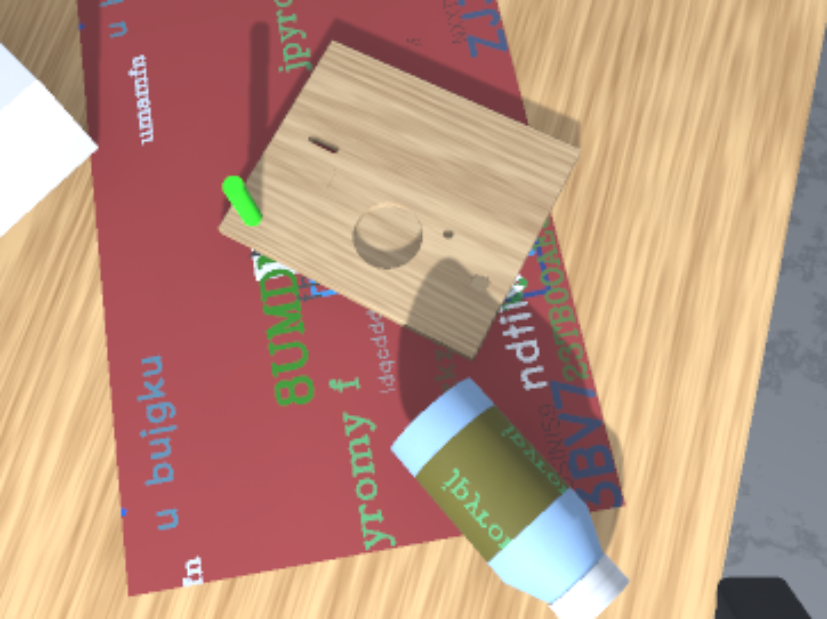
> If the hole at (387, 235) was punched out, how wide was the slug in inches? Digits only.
1.3
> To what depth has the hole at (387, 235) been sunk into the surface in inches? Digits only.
0.2
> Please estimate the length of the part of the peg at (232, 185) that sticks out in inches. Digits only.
1.6
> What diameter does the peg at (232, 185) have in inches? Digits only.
0.4
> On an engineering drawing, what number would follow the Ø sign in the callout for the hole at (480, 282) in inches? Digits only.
0.3
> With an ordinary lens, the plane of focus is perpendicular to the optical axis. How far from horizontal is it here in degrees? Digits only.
14
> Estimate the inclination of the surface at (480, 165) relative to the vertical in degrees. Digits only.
90
